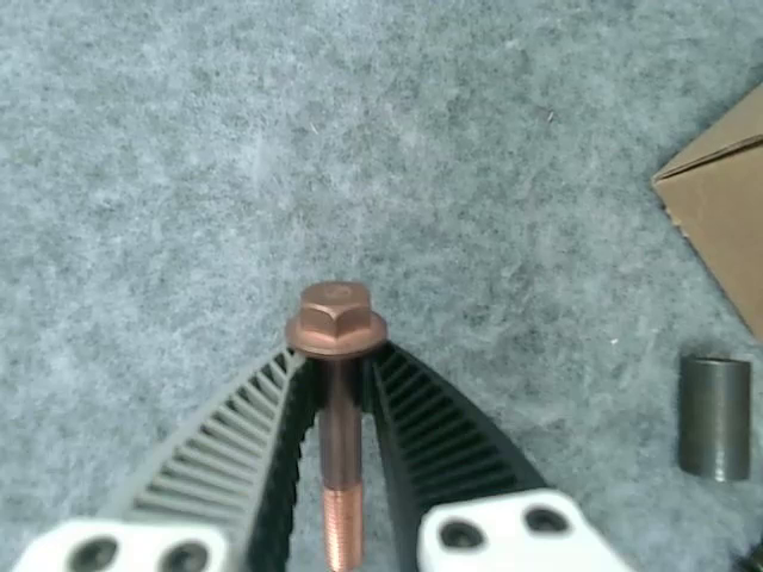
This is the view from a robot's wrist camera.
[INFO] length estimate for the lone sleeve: 35mm
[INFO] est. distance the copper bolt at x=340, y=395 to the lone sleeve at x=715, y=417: 116mm
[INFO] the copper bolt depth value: 118mm
